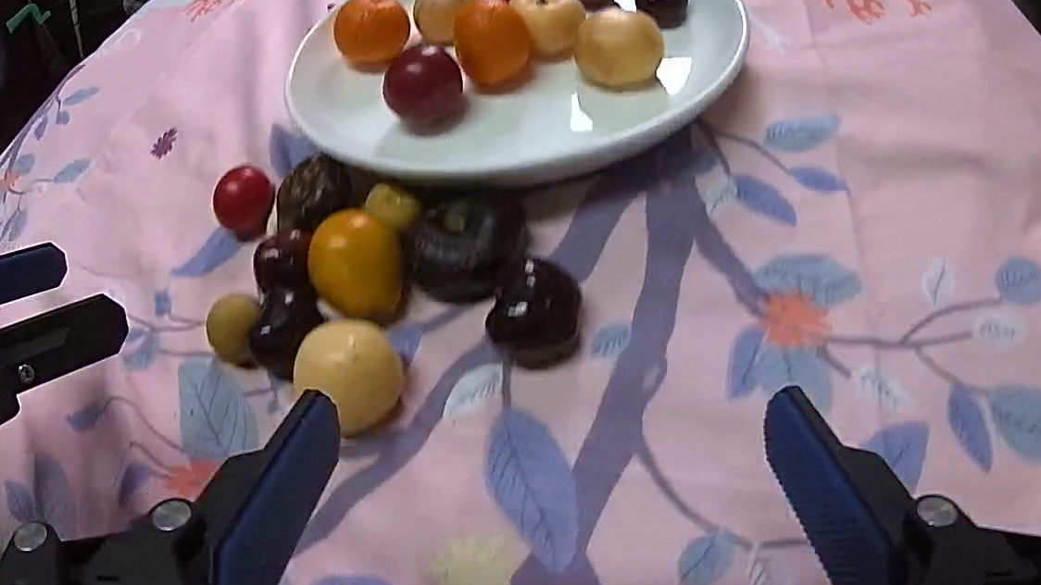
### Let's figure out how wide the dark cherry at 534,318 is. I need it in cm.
2.9cm.

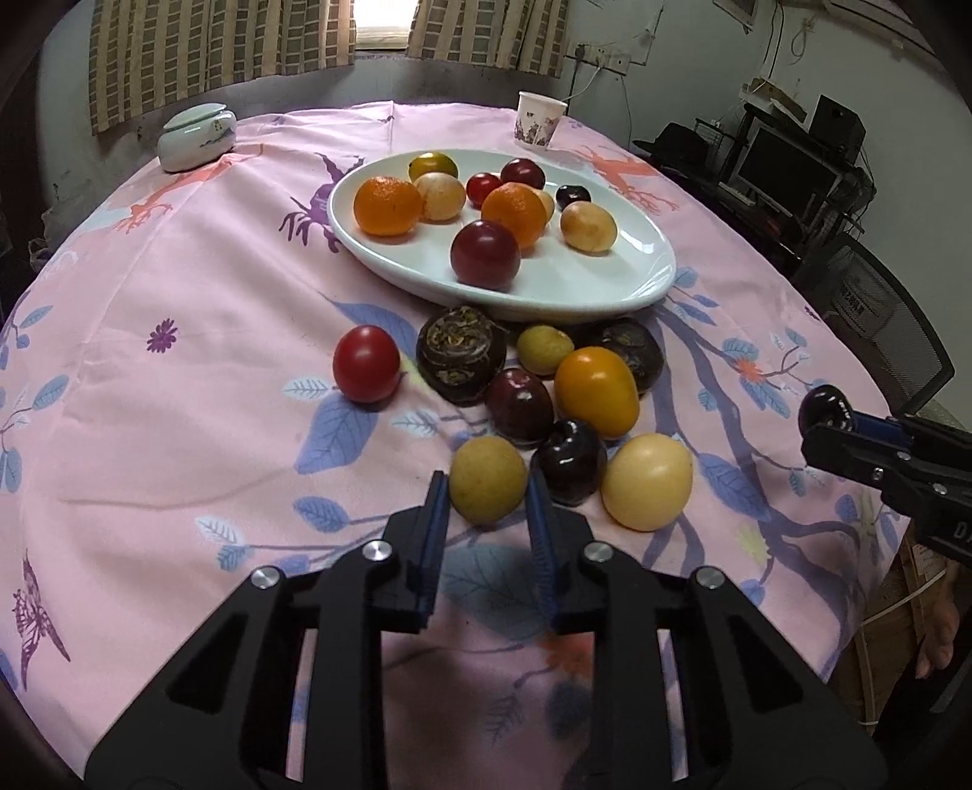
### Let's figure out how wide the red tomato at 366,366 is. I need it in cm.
2.8cm.

